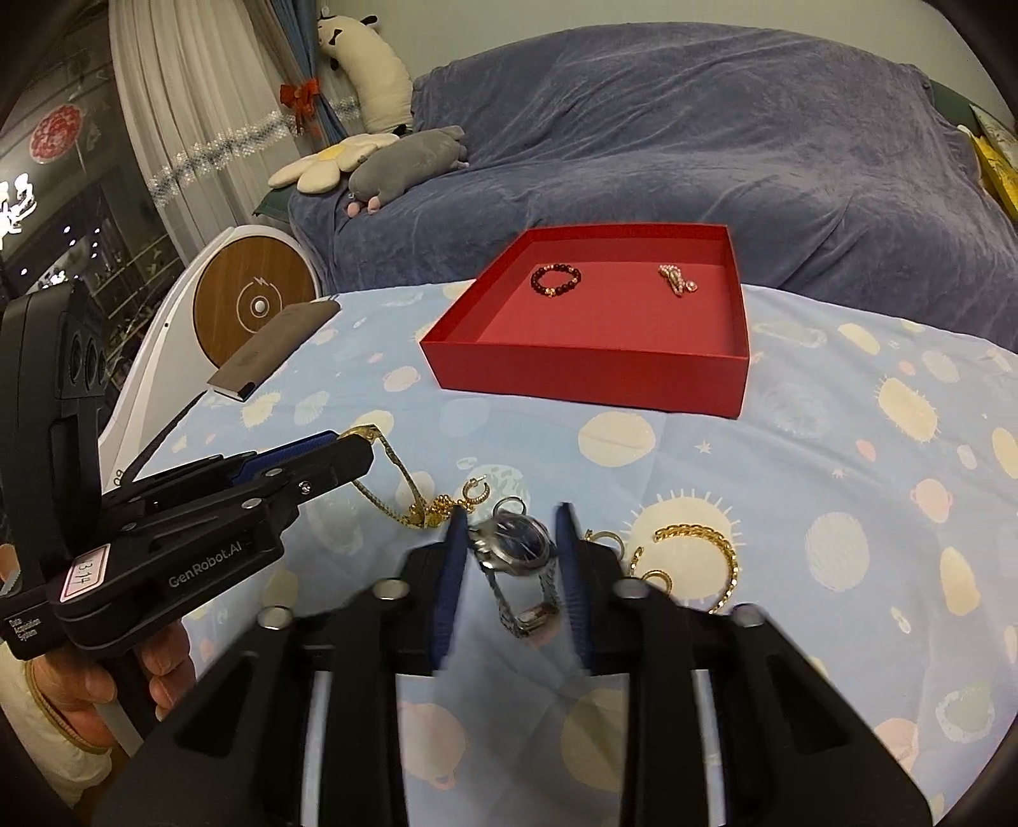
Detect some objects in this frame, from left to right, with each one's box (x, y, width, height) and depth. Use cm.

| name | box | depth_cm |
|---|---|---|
| brown power bank | [208, 300, 132, 101] | 46.4 |
| white plush toy | [268, 132, 131, 62] | 101.9 |
| gray plush toy | [347, 126, 121, 92] | 102.6 |
| red box | [421, 224, 329, 194] | 32.8 |
| gold bracelet | [629, 524, 110, 90] | 18.0 |

